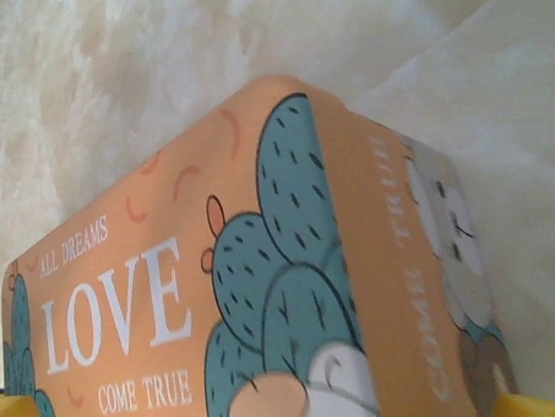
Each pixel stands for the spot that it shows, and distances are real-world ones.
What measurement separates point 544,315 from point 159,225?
102 millimetres

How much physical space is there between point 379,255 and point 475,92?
0.078 meters

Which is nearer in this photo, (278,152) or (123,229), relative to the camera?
(278,152)

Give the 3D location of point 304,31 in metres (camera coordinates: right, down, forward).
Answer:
(0.010, -0.070, 0.195)

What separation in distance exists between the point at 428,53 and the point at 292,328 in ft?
0.357

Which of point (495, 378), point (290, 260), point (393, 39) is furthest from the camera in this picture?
point (393, 39)

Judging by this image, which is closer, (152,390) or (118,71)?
(152,390)

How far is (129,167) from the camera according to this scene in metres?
0.278

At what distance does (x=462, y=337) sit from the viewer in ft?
0.359

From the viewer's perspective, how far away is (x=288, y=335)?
0.292ft

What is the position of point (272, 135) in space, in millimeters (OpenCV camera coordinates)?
(-1, -14, 96)

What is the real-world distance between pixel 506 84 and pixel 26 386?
0.191m

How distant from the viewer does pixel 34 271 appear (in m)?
0.173

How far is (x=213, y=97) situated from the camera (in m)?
0.230

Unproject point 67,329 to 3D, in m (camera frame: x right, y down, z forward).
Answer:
(-0.068, 0.039, 0.152)

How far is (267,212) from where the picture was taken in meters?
0.095

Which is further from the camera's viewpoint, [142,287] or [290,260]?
[142,287]

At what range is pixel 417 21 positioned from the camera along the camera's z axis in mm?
161

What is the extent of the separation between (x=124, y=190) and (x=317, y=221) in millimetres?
69

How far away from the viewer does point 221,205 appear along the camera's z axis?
105 millimetres

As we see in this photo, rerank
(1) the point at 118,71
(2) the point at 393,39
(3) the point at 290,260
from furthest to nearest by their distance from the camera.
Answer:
1. (1) the point at 118,71
2. (2) the point at 393,39
3. (3) the point at 290,260

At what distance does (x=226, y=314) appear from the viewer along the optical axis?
10.1 cm

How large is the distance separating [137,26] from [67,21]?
10.8cm
